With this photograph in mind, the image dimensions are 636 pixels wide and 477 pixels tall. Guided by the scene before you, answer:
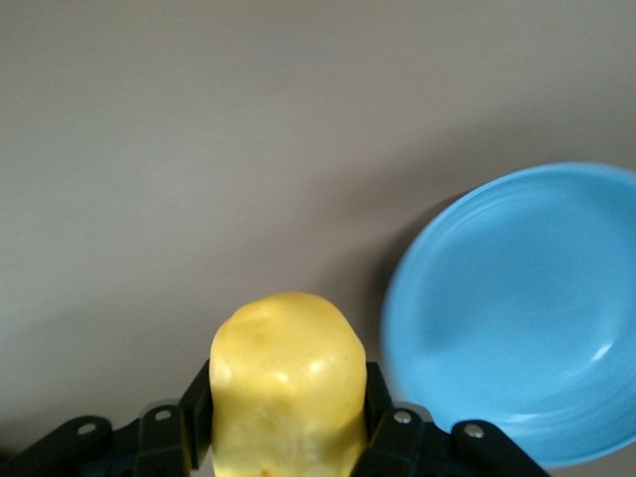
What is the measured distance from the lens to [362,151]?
0.236 m

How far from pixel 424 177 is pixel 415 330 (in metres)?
0.098

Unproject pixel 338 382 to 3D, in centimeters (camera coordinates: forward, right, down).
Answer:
(11.9, 0.6, 4.4)

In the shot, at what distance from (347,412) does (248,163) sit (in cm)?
16.6

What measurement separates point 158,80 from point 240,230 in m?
0.104

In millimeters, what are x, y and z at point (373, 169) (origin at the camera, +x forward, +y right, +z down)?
(238, 33, -44)

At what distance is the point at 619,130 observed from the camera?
0.743 ft

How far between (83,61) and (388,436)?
264mm

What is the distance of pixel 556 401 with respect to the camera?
257 mm

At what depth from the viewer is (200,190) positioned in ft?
0.805

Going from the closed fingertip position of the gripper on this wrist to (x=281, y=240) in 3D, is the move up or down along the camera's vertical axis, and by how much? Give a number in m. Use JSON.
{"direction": "up", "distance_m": 0.059}

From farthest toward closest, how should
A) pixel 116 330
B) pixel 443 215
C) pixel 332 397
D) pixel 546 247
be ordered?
pixel 116 330, pixel 546 247, pixel 443 215, pixel 332 397

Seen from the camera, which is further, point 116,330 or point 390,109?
point 116,330

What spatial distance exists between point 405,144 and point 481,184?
0.175 feet

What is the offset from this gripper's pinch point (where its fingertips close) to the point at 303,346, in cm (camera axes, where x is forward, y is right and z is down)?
(-4.6, 0.6, -2.7)

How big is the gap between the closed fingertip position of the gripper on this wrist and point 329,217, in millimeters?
111

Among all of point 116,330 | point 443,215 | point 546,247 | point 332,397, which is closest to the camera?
point 332,397

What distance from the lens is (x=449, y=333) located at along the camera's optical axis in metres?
0.250

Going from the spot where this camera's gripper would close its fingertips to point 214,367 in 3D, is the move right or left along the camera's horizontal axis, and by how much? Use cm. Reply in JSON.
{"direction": "left", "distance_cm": 2.4}

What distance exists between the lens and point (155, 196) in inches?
9.74

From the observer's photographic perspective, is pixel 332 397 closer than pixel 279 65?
Yes

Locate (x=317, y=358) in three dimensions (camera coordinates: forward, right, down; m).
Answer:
(0.117, -0.001, 0.036)

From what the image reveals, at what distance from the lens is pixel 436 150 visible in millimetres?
234

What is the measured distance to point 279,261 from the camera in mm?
252

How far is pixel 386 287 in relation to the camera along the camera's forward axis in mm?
253

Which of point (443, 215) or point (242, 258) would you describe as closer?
point (443, 215)

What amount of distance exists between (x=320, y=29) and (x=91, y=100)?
0.484 ft
